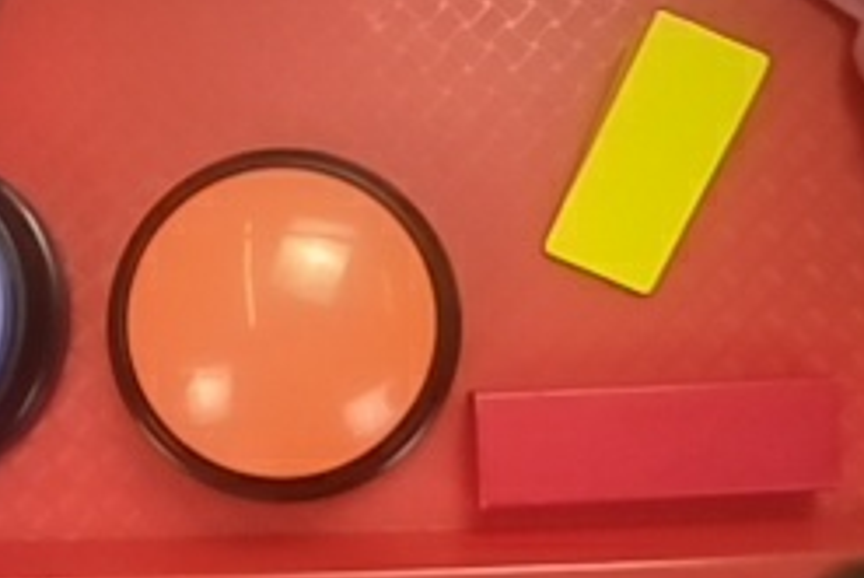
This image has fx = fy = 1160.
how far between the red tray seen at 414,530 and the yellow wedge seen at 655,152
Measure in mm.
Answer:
111 mm.
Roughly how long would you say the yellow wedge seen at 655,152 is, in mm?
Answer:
65 mm.
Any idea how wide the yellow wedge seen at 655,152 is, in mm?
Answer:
31 mm.
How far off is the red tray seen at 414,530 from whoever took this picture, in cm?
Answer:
29.1 cm.
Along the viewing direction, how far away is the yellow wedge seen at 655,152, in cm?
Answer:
28.4 cm.
